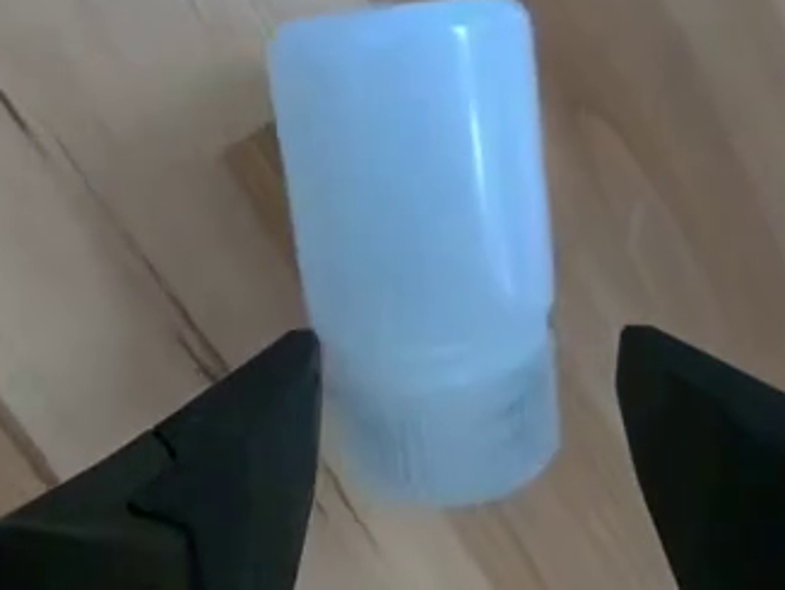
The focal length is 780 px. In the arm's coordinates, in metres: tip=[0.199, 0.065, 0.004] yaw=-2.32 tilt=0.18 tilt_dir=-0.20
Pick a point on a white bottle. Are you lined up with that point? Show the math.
White bottle: at (417, 237)
Spot straight below the gripper: (484, 357)
Offset right in the picture ≈ -0.008 m
Offset up in the picture ≈ 0.020 m
Picture right, in the arm's axes = (cos(yaw), sin(yaw)) = (cos(-2.32), sin(-2.32)) = (-0.681, -0.732)
Picture up, in the arm's axes = (-sin(yaw), cos(yaw)) = (0.732, -0.681)
Move = offset right × picture right + offset up × picture up = -0.008 × (-0.681, -0.732) + 0.020 × (0.732, -0.681) = (0.020, -0.008) m
Target = tip + move = (0.199, 0.065) + (0.020, -0.008) = (0.219, 0.057) m
Distance to move = √(0.020² + (-0.008)²) = 0.022 m
Lined up (within 0.02 m)? 0.022 ≥ 0.02, so no
